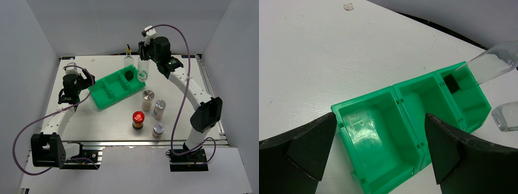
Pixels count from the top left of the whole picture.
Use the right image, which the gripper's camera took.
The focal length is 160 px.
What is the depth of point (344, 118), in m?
0.32
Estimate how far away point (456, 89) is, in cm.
39.9
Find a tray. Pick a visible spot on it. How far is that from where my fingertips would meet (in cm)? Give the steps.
Where the fingertips would meet: at (379, 116), depth ≈ 14.9 cm
Tray: at (364, 101), depth ≈ 28.6 cm
Ahead = object depth − fingertip depth = 28.6 − 14.9 = 13.7 cm
Right of the fingertips ≈ -3.2 cm
Down from the fingertips ≈ -1.1 cm
Total distance = √(ahead² + right² + down²) = √(13.7² + (-3.2)² + (-1.1)²) = 14.1 cm
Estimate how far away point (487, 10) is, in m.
0.51
